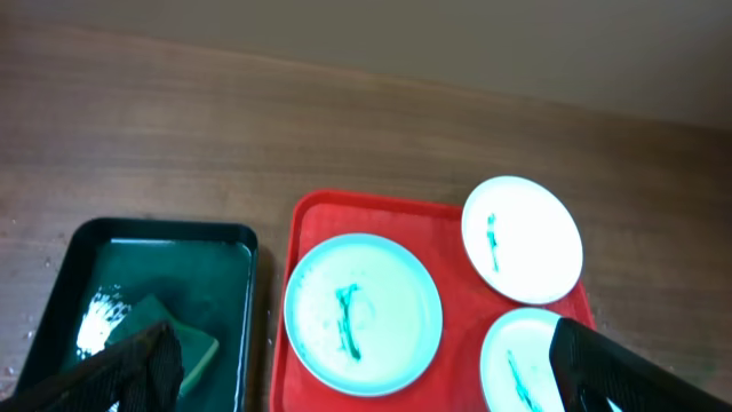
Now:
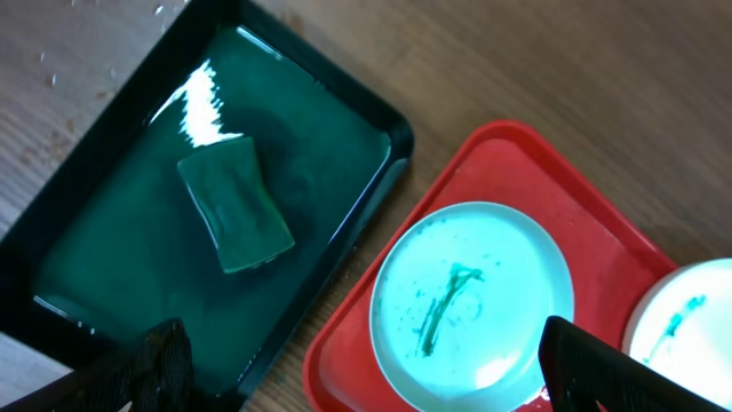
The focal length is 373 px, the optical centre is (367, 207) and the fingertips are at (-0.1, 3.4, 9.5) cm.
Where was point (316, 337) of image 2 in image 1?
[270, 399]
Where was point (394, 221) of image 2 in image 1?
[277, 291]
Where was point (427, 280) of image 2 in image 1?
[324, 312]
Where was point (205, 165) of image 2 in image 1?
[125, 326]
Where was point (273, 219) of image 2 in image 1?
[194, 334]
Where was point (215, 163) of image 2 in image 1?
[132, 320]
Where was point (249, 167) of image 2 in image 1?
[158, 311]
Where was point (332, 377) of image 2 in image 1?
out of view
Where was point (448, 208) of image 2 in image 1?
[306, 258]
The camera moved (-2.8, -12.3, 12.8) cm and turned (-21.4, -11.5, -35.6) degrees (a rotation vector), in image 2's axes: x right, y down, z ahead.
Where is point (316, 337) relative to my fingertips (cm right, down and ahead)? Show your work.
In image 1: (270, 399)
Lens distortion: small
Without the rotation = (270, 399) rotated by (21.4, 11.5, 35.6) degrees = (306, 191)
Parallax in y = 191 - 337 = -146 px
Pixels from centre = 191 - 207 = -16 px
Depth = (focal length × move down - pixels from centre × move ahead) / parallax = (373 × (-12.3) - (-16) × 12.8) / (-146) = (-4587.9 - (-204.8)) / (-146) = -4383.1 / (-146) = 30.0 cm
Right of the camera = (x - centre x) × depth / focal length = (316 - 367) × 30.0 / 373 = -4.1 cm
Down from the camera = (y - centre y) × depth / focal length = (337 - 207) × 30.0 / 373 = 10.5 cm
Offset = (right, down, depth) - fingertips = (-4.1, 10.5, 30.0) - (-0.1, 3.4, 9.5) = (-4.0, 7.1, 20.5) cm
Between the fingers? no
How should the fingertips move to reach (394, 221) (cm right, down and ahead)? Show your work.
In image 1: (277, 291)
Lens distortion: small
Without the rotation = (277, 291) rotated by (21.4, 11.5, 35.6) degrees = (360, 114)
Parallax in y = 114 - 221 = -107 px
Pixels from centre = 114 - 207 = -93 px
Depth = (focal length × move down - pixels from centre × move ahead) / parallax = (373 × (-12.3) - (-93) × 12.8) / (-107) = (-4587.9 - (-1190.4)) / (-107) = -3397.5 / (-107) = 31.8 cm
Right of the camera = (x - centre x) × depth / focal length = (394 - 367) × 31.8 / 373 = 2.3 cm
Down from the camera = (y - centre y) × depth / focal length = (221 - 207) × 31.8 / 373 = 1.2 cm
Offset = (right, down, depth) - fingertips = (2.3, 1.2, 31.8) - (-0.1, 3.4, 9.5) = (2.4, -2.2, 22.3) cm
Between the fingers? no
